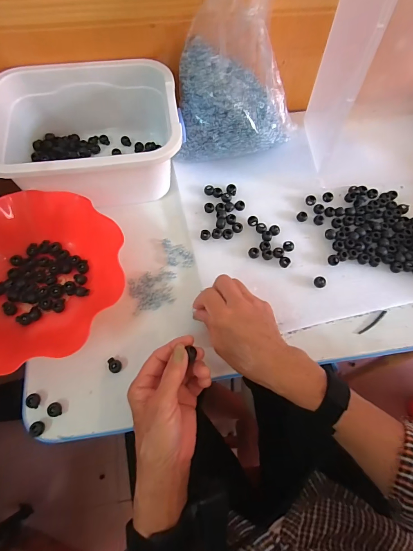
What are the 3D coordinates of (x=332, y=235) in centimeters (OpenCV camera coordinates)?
(18.6, -6.0, 47.0)

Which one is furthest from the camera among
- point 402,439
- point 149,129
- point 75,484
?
point 75,484

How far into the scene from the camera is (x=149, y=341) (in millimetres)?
414

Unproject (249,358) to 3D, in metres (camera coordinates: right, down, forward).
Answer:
(0.045, 0.088, 0.343)

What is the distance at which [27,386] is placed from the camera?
0.385 meters

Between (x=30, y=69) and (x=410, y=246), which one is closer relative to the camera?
(x=30, y=69)

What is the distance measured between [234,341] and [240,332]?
12 millimetres

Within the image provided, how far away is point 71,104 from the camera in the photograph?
1.558 feet

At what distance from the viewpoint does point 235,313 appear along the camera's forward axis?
349 millimetres

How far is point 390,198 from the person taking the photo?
1.639 feet

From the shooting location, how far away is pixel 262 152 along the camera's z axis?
1.748ft

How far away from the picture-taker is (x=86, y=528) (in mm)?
773

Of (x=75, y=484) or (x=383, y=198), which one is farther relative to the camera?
(x=75, y=484)

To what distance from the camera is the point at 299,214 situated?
0.478 meters

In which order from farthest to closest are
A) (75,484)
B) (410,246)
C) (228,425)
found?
1. (228,425)
2. (75,484)
3. (410,246)

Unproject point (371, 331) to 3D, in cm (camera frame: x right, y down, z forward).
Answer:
(22.1, 7.5, 43.7)

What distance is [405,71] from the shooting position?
521 mm

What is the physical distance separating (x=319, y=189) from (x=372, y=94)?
0.205 meters

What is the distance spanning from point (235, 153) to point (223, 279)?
232 mm

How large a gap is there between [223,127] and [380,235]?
11.07 inches

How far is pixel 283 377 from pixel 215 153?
0.344m

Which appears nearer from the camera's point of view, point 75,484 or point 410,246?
point 410,246

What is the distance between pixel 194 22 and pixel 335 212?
0.335 m
